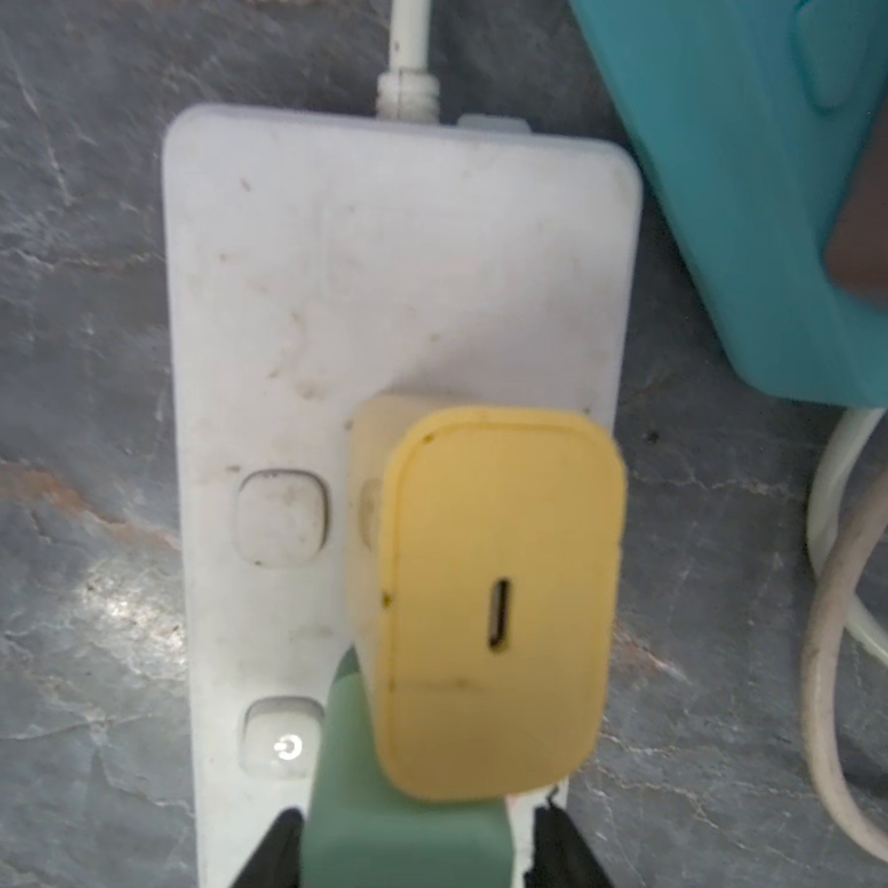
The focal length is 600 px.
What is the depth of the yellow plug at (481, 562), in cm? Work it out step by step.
Actual size ≈ 4.4 cm
Endpoints: (467, 799), (491, 406)
Apparent size = √((491 − 467)² + (799 − 406)²) = 394 px
Distance from the camera = focal length × actual size / apparent size = 600 × 4.4 / 394 = 6.7 cm
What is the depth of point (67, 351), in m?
0.12
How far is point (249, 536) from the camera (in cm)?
10.7
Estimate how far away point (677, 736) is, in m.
0.16
